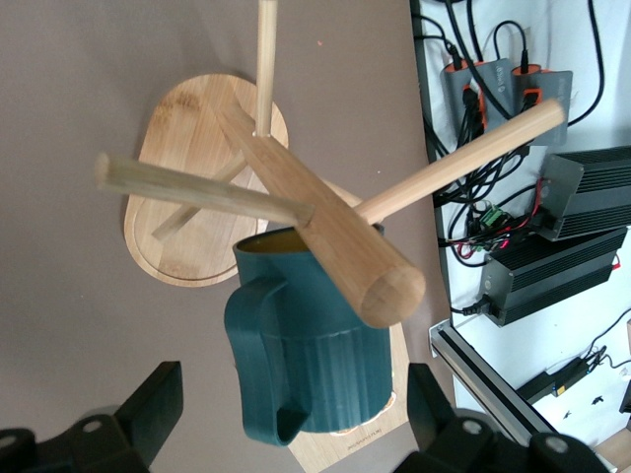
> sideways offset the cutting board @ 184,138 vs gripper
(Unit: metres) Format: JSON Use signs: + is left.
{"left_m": 0.109}
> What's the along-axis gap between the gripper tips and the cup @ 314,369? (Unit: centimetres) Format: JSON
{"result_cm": 1.4}
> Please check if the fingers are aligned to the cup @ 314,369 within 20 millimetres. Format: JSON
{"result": true}
